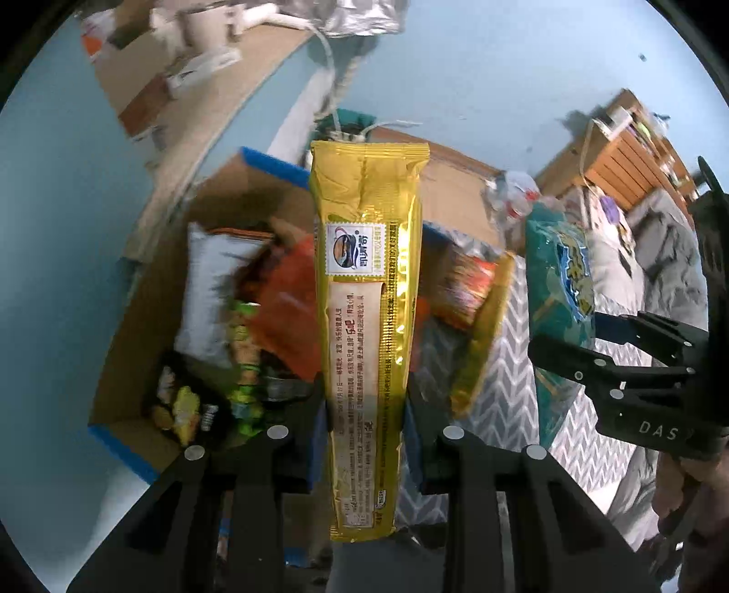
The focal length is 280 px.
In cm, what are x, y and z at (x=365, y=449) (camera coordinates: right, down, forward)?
(0.1, 5.6, 10.0)

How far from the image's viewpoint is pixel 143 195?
244mm

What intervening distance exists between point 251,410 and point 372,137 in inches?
55.20

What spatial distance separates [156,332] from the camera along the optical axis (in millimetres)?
218

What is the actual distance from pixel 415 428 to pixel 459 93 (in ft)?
4.280

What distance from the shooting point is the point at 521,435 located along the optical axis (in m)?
0.305

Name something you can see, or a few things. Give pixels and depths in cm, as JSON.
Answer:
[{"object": "blue-edged cardboard box", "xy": [137, 329], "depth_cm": 18.6}, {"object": "red-orange snack", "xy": [465, 292], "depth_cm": 29.1}, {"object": "long gold snack packet", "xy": [369, 319], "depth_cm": 8.8}]

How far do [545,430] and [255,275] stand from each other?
0.257 meters

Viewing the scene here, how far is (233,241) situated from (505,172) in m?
1.468

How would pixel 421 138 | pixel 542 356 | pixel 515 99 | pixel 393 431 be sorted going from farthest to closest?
pixel 421 138 > pixel 515 99 > pixel 542 356 > pixel 393 431

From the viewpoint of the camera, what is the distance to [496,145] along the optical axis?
1108 millimetres

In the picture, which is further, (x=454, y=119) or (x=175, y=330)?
(x=454, y=119)

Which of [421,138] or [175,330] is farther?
[421,138]

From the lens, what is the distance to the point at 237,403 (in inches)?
8.57

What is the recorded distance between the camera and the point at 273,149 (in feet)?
2.206

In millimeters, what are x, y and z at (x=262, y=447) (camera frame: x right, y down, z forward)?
(-29, 40, 69)

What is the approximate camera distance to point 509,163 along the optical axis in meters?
1.191

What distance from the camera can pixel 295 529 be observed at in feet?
0.618
